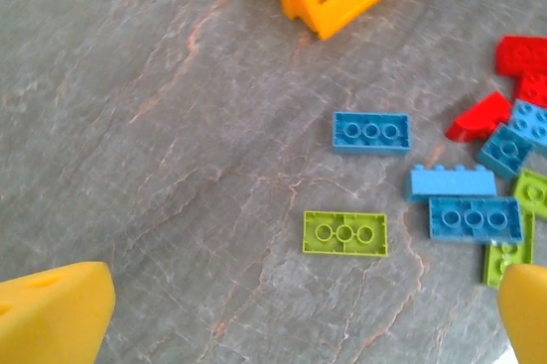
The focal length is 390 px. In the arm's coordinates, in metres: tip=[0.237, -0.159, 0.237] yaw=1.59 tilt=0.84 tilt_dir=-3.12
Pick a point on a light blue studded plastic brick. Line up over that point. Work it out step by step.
Light blue studded plastic brick: pixel (460, 219)
Going straight down, the gripper lands at: (312, 292)
Offset right in the image ~ 0.113 m
Offset up in the image ~ 0.050 m
Image right, in the arm's axes = (cos(yaw), sin(yaw)) = (cos(1.59), sin(1.59)) = (-0.019, 1.000)
Image up, in the arm's axes = (-sin(yaw), cos(yaw)) = (-1.000, -0.019)
Move = offset right * image right + offset up * image up = 0.113 * (-0.019, 1.000) + 0.050 * (-1.000, -0.019) = (-0.052, 0.112) m
Goal = tip + move = (0.237, -0.159) + (-0.052, 0.112) = (0.185, -0.047) m
Distance to move = sqrt((-0.052)**2 + 0.112**2) = 0.123 m
Lined up to begin with (within 0.02 m)? 0.123 >= 0.02, so no
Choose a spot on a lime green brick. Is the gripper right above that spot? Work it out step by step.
Lime green brick: pixel (330, 232)
Going straight down, the gripper lands at: (312, 292)
Offset right in the image ~ 0.015 m
Offset up in the image ~ 0.046 m
Image right, in the arm's axes = (cos(yaw), sin(yaw)) = (cos(1.59), sin(1.59)) = (-0.019, 1.000)
Image up, in the arm's axes = (-sin(yaw), cos(yaw)) = (-1.000, -0.019)
Move = offset right * image right + offset up * image up = 0.015 * (-0.019, 1.000) + 0.046 * (-1.000, -0.019) = (-0.046, 0.014) m
Goal = tip + move = (0.237, -0.159) + (-0.046, 0.014) = (0.191, -0.145) m
Distance to move = sqrt((-0.046)**2 + 0.014**2) = 0.048 m
Lined up (within 0.02 m)? 0.048 >= 0.02, so no
